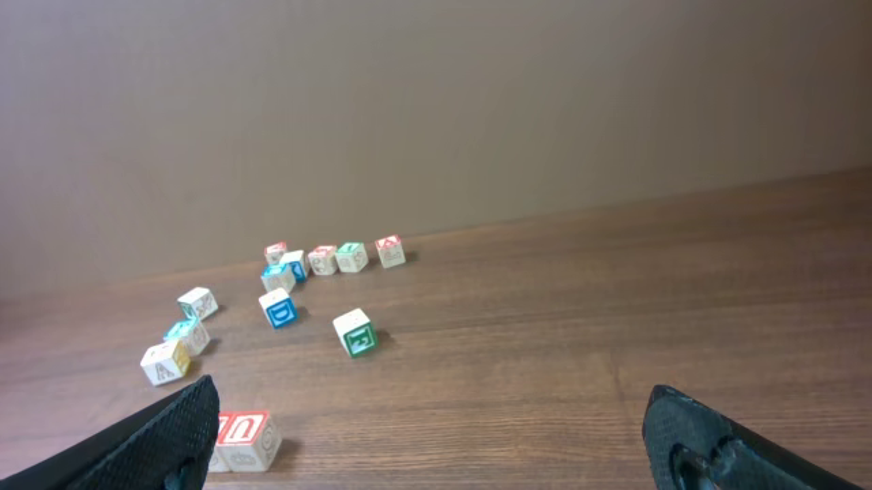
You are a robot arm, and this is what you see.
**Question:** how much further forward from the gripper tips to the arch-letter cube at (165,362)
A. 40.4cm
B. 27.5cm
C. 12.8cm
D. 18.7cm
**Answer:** B

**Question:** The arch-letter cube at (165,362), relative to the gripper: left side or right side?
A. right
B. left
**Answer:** B

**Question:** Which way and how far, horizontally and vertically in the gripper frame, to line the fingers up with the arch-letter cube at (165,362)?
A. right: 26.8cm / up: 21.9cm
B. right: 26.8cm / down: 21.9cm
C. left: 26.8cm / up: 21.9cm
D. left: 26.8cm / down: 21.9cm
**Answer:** D

